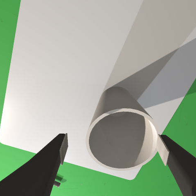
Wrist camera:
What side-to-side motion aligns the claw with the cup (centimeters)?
I need to move sideways to line up with the cup, and the move is 1.7 centimeters right.
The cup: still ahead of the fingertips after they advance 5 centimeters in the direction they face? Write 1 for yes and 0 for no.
1
